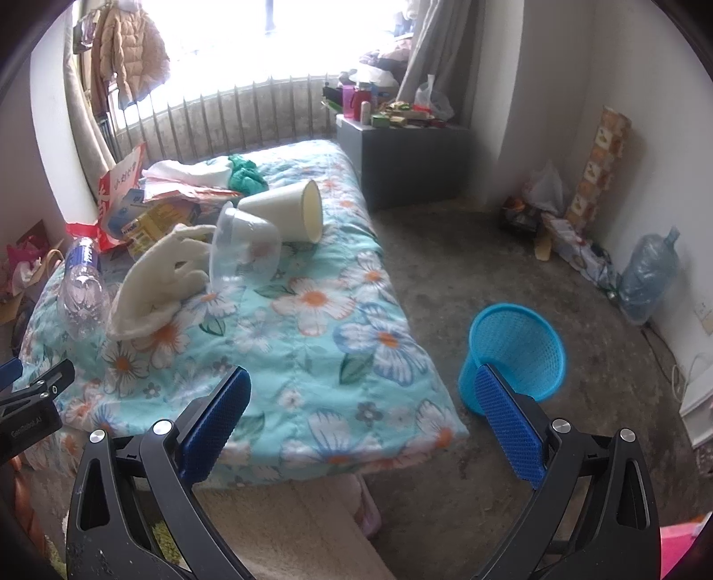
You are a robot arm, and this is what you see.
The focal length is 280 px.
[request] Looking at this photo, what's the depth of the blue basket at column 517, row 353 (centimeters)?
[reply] 65 cm
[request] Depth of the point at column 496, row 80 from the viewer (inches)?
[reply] 35 in
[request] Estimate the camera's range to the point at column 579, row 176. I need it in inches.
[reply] 44 in
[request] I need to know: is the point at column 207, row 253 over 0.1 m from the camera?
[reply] Yes
